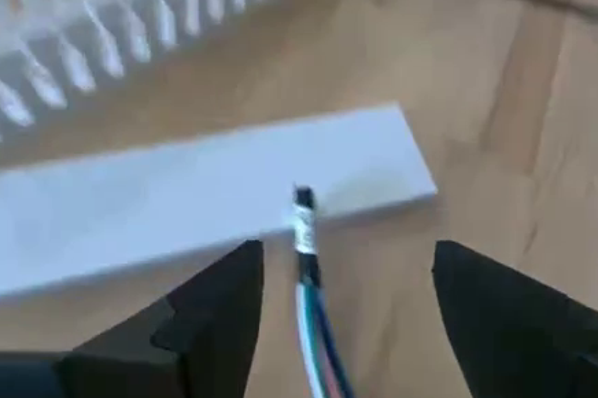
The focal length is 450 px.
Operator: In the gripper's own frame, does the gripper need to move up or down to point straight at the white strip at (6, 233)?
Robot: down
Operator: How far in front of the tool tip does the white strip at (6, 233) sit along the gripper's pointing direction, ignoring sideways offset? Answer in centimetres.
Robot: roughly 6.1 cm
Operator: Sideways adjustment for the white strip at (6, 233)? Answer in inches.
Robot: 5.1 in to the left
